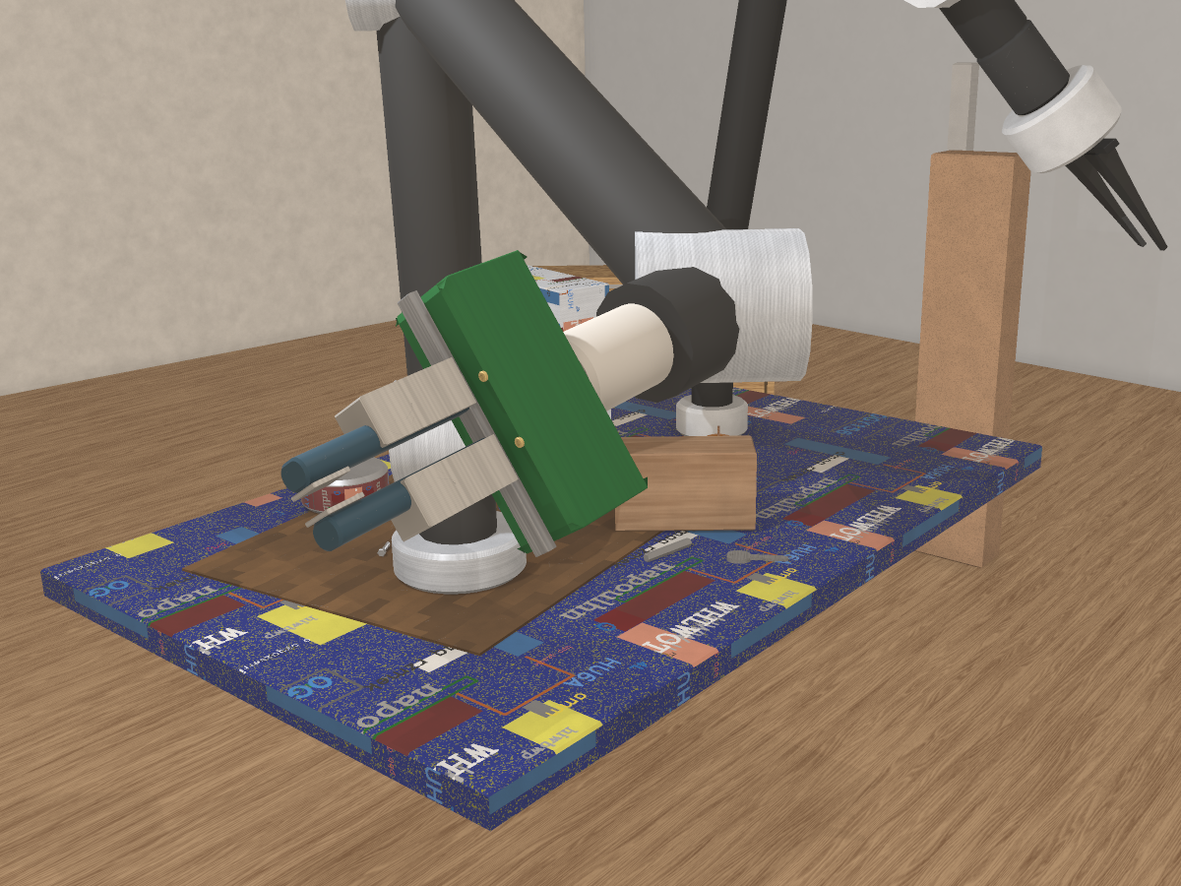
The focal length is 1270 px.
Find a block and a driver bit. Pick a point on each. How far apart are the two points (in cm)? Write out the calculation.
Block: at (692, 484), depth: about 113.3 cm
Driver bit: at (667, 549), depth: about 110.0 cm
Offset across the image: about 6.0 cm
Depth offset = 113.3 - 110.0 = 3.3 cm
Total distance = sqrt(offset across the image^2 + depth offset^2) = sqrt(6.0^2 + 3.3^2) = 6.8 cm
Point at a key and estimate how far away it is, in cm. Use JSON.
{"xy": [747, 557], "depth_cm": 108.3}
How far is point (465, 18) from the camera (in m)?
0.813
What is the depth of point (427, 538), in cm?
104.6
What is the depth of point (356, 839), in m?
1.844
